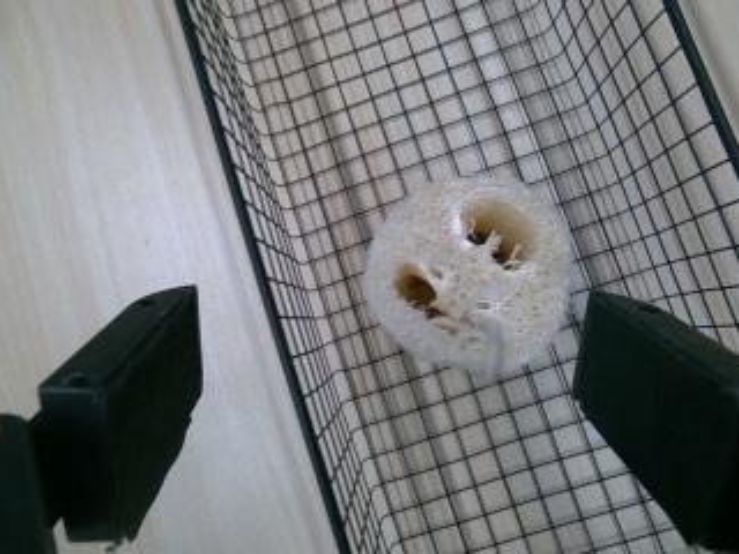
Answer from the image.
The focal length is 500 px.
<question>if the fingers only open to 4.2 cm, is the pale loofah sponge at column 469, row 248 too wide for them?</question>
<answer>Yep.</answer>
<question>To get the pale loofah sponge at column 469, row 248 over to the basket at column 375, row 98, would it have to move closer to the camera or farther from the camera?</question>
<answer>farther</answer>
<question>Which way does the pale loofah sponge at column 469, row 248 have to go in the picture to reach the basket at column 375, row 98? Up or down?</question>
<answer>up</answer>
